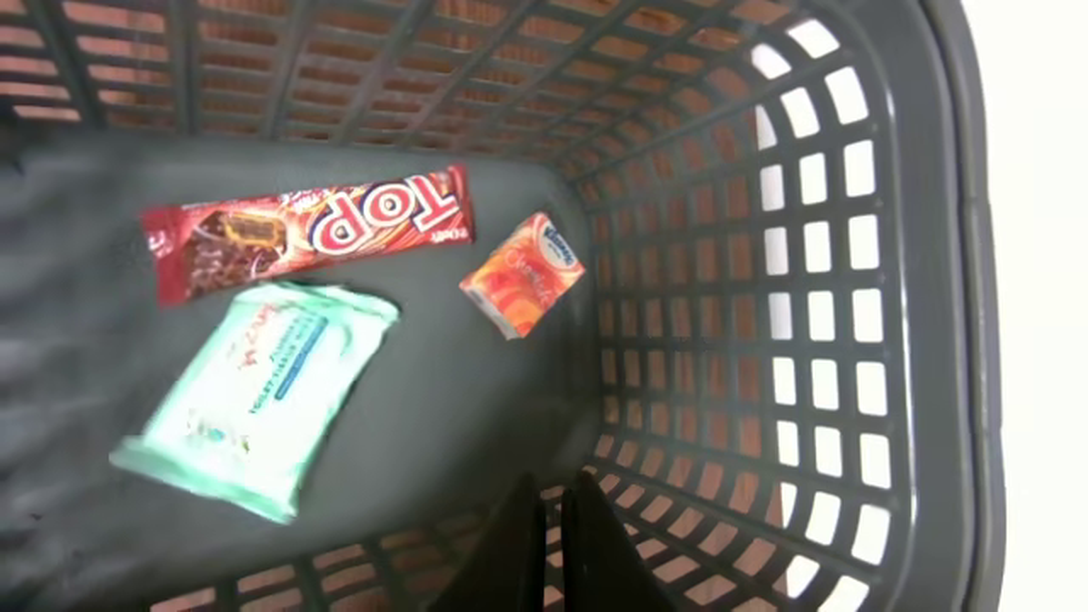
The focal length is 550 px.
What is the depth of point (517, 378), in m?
0.386
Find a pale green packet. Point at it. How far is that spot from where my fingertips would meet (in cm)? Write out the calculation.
Where the fingertips would meet: at (542, 502), depth ≈ 9.5 cm
Pale green packet: at (232, 434), depth ≈ 29.3 cm
Ahead = object depth - fingertip depth = 29.3 - 9.5 = 19.8 cm
Right of the fingertips ≈ -16.8 cm
Down from the fingertips ≈ 3.4 cm
Total distance = sqrt(ahead^2 + right^2 + down^2) = sqrt(19.8^2 + (-16.8)^2 + 3.4^2) = 26.2 cm
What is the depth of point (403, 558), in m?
0.302
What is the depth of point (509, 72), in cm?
25.2
